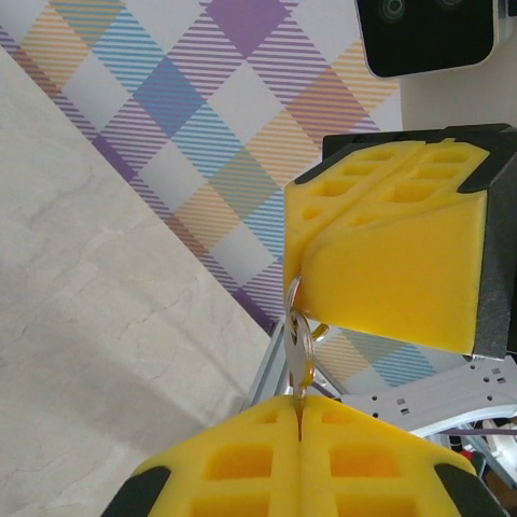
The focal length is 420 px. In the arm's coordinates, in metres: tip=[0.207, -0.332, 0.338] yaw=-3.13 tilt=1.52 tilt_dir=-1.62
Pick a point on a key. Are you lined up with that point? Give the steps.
Key: pixel (301, 360)
Spot straight below the gripper: (300, 419)
Gap right in the picture: about -0.015 m
Gap up in the picture: about -0.004 m
Picture right, in the arm's axes = (cos(yaw), sin(yaw)) = (cos(-3.13), sin(-3.13)) = (-1.000, -0.012)
Picture up, in the arm's axes = (-sin(yaw), cos(yaw)) = (0.012, -1.000)
Move = gap right * picture right + gap up * picture up = -0.015 * (-1.000, -0.012) + (-0.004) * (0.012, -1.000) = (0.015, 0.004) m
Goal = tip + move = (0.207, -0.332) + (0.015, 0.004) = (0.222, -0.328) m
Length of the move = sqrt(0.015^2 + 0.004^2) = 0.016 m
Lined up (within 0.02 m)? 0.016 < 0.02, so yes
